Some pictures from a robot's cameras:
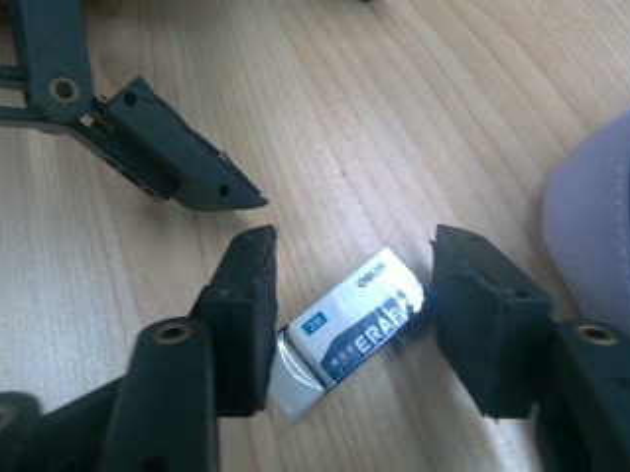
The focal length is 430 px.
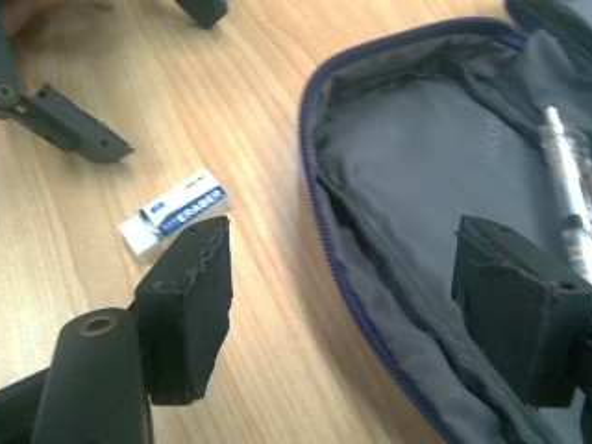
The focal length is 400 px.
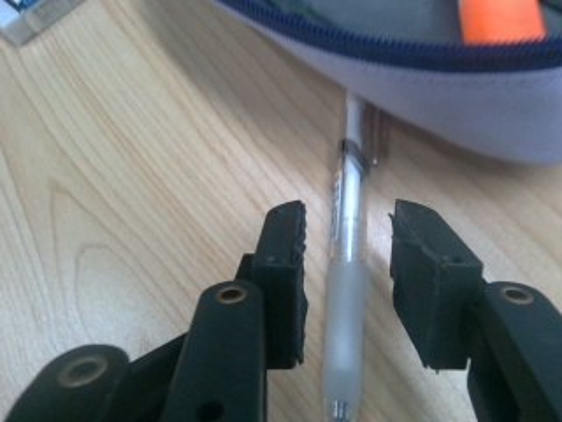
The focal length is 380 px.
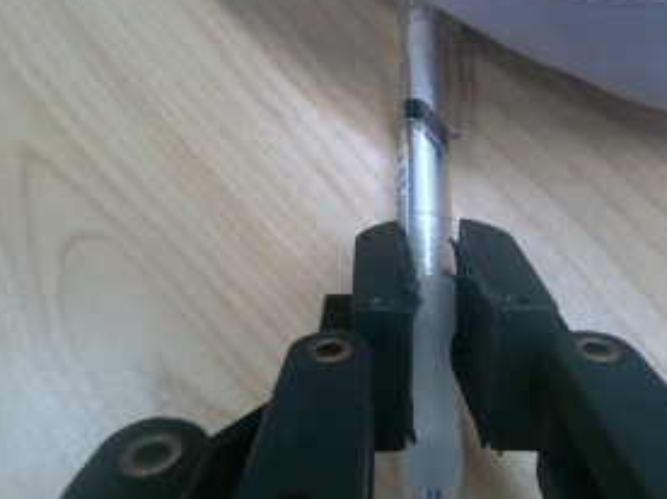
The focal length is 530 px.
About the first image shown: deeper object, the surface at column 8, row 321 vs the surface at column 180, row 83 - the surface at column 180, row 83
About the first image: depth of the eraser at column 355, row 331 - 9.6 centimeters
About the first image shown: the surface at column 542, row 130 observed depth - 13.0 centimeters
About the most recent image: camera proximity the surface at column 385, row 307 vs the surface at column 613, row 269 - the surface at column 385, row 307
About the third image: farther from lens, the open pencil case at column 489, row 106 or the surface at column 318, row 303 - the surface at column 318, row 303
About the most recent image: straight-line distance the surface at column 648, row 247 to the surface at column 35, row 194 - 14.7 centimeters
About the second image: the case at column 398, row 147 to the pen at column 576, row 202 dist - 7.2 centimeters
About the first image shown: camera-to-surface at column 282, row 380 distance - 9.3 centimeters
